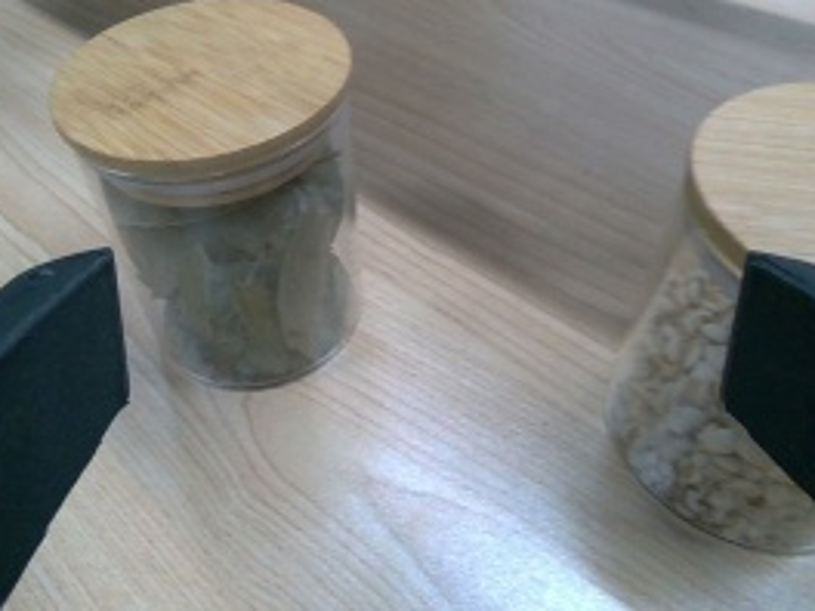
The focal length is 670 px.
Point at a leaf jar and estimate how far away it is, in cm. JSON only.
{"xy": [226, 202], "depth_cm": 14.0}
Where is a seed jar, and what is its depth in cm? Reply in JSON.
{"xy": [693, 396], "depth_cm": 13.7}
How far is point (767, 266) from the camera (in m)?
0.080
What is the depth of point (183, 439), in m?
0.180
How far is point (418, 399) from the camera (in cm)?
18.4
